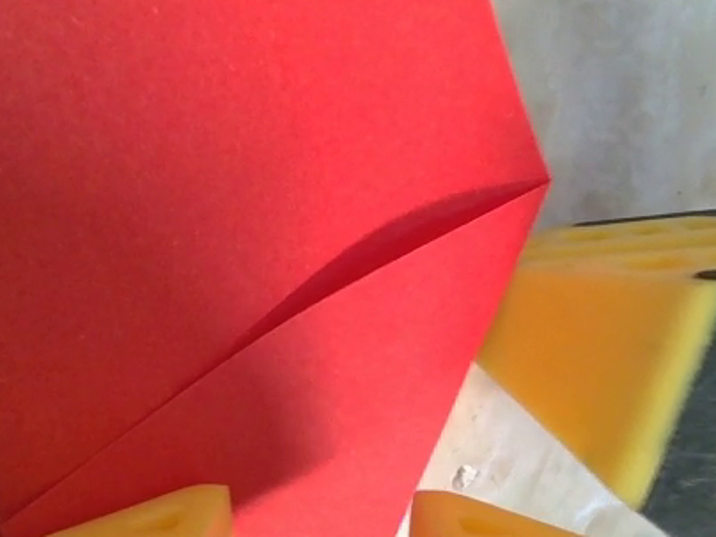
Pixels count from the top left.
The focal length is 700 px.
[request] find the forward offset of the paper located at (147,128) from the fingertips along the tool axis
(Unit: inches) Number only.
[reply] 0.5
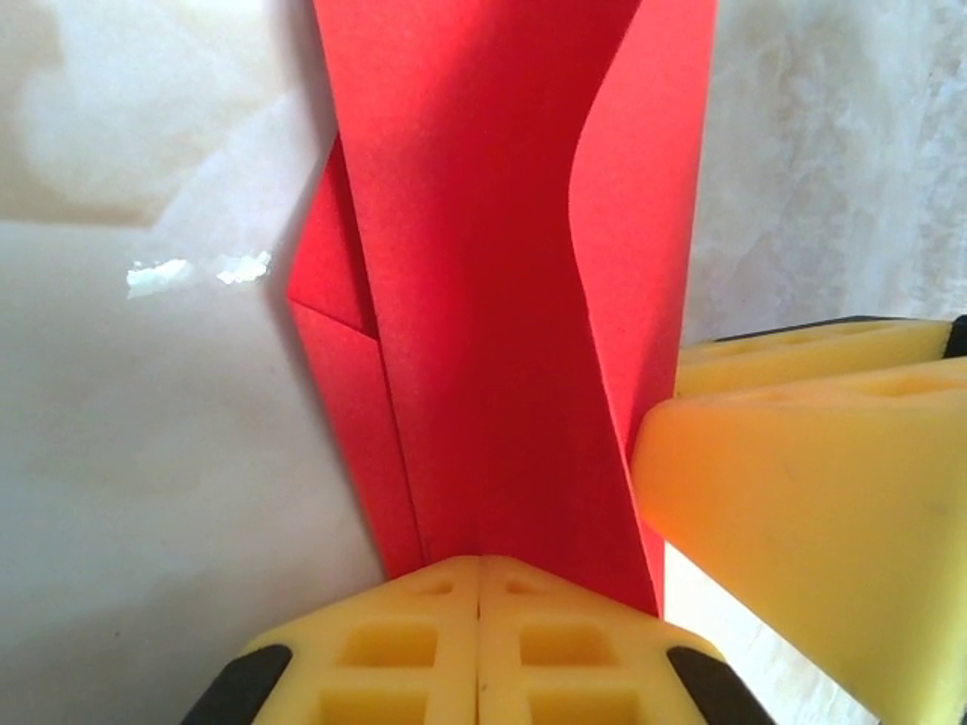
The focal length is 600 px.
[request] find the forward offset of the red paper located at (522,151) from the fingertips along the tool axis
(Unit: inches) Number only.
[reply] 0.2
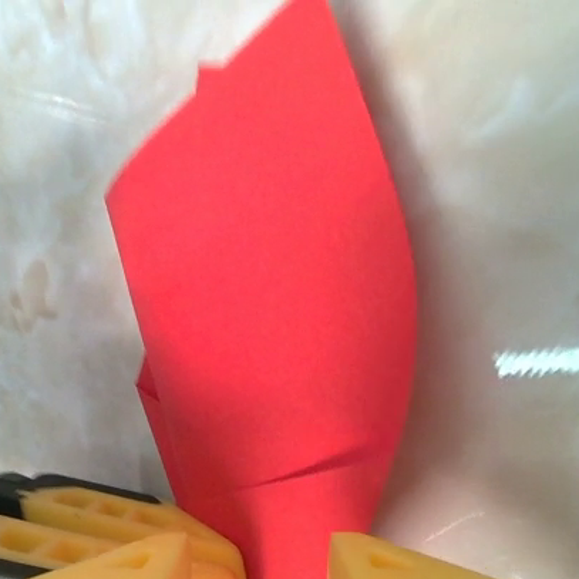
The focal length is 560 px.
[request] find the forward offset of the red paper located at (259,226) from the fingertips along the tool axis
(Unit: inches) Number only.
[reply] 2.5
